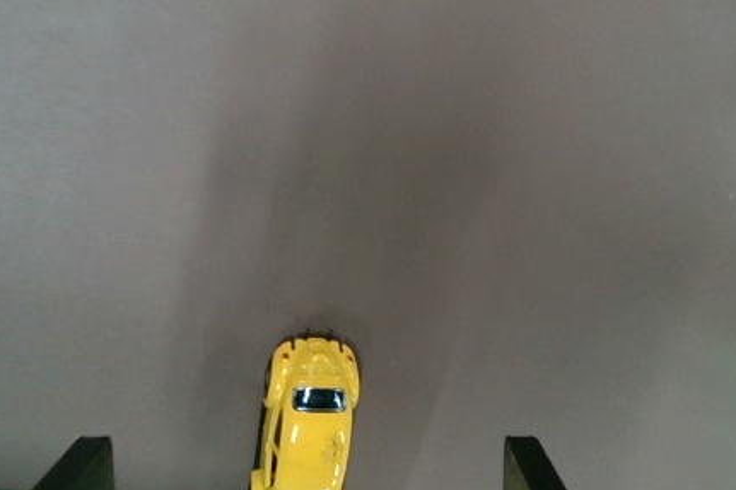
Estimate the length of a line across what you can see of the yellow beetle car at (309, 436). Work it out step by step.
True size ≈ 4.4 cm
Endpoints: (259, 429), (349, 443)
Apparent size = √((349 - 259)² + (443 - 429)²) = 91 px
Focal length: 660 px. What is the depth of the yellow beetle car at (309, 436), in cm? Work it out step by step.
Distance = focal length · true size / apparent size = 660 · 4.4 / 91 = 31.9 cm
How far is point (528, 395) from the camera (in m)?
0.367
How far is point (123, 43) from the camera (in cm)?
28.4
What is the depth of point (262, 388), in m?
0.333
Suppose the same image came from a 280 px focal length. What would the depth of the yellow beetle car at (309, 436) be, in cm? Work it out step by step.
Distance = focal length · true size / apparent size = 280 · 4.4 / 91 = 13.5 cm
